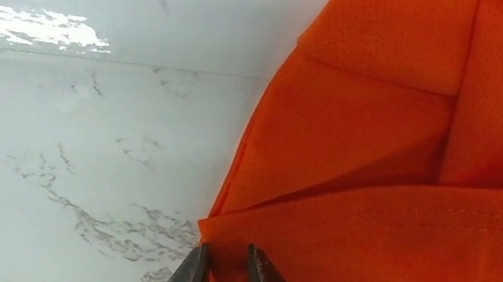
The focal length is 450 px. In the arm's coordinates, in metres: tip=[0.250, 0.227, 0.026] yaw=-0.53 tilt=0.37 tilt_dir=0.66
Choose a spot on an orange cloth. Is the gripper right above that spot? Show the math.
Orange cloth: at (414, 175)
Spot straight below the gripper: (224, 251)
Offset right in the image ≈ 0.063 m
Offset up in the image ≈ 0.025 m
Image right, in the arm's axes = (cos(yaw), sin(yaw)) = (cos(-0.53), sin(-0.53)) = (0.863, -0.506)
Image up, in the arm's axes = (-sin(yaw), cos(yaw)) = (0.506, 0.863)
Move = offset right × image right + offset up × image up = 0.063 × (0.863, -0.506) + 0.025 × (0.506, 0.863) = (0.067, -0.010) m
Goal = tip + move = (0.250, 0.227) + (0.067, -0.010) = (0.317, 0.217) m
Length of the move = √(0.067² + (-0.010)²) = 0.068 m
Lined up (within 0.02 m)? 0.068 ≥ 0.02, so no
